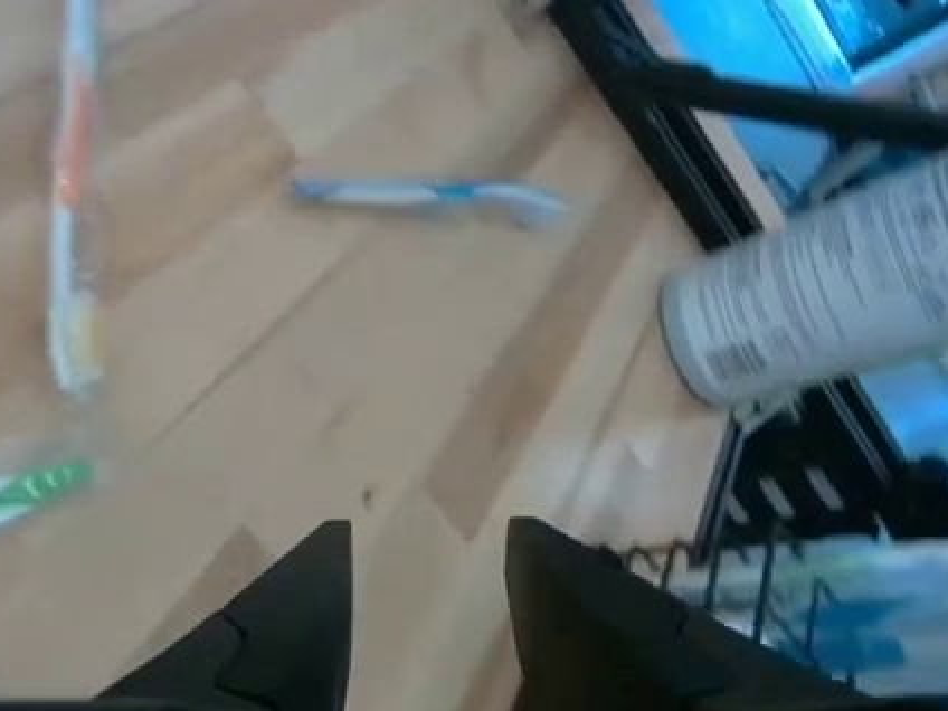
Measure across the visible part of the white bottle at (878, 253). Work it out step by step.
Physical size ≈ 9.7 cm
Edges: (851, 193), (923, 352)
Size in pixels = √((923 − 851)² + (352 − 193)²) = 175 px
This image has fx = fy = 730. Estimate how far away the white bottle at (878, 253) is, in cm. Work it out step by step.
Distance = focal length × physical size ÷ size in pixels = 730 × 9.7 ÷ 175 = 40.5 cm
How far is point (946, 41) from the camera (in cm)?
354.9
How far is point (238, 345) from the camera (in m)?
0.281
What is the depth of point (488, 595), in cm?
32.8
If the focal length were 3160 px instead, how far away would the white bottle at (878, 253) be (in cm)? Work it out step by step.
Distance = focal length × physical size ÷ size in pixels = 3160 × 9.7 ÷ 175 = 175.2 cm
